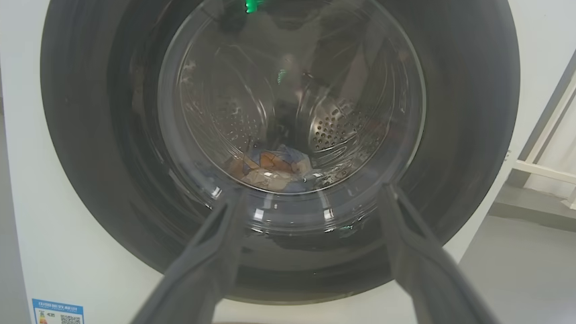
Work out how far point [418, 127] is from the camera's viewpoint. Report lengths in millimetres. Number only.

359

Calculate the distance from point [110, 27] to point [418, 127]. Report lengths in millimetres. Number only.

321

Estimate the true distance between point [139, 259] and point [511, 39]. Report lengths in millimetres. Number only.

462

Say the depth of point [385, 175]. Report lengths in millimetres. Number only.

401

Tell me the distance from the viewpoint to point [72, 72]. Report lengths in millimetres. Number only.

303

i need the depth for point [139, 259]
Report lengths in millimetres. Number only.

395

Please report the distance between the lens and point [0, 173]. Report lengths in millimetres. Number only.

852

